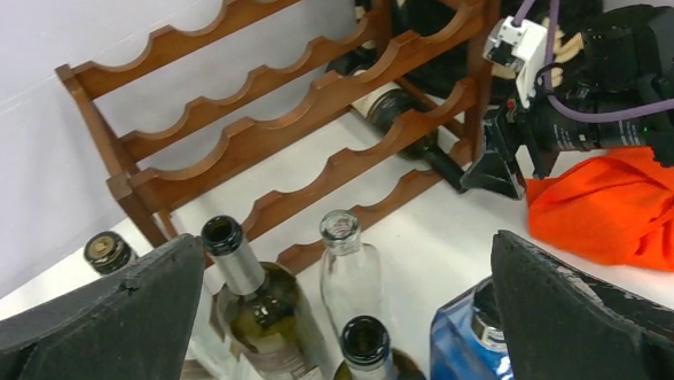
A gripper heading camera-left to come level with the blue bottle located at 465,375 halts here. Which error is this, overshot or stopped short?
overshot

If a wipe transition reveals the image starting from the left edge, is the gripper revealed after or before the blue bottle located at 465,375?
before

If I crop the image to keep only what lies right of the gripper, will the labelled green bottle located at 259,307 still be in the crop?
no

